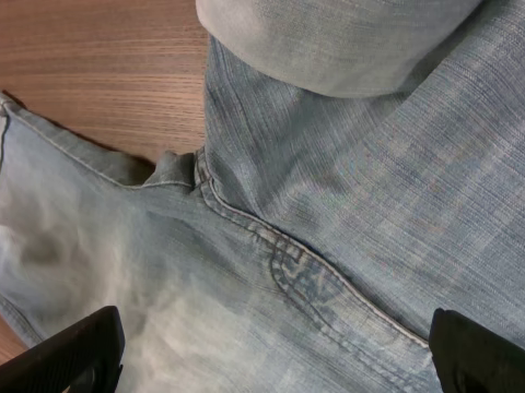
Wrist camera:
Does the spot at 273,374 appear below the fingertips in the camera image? yes
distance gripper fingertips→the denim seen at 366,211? 11.5cm
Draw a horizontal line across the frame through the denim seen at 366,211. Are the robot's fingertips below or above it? below
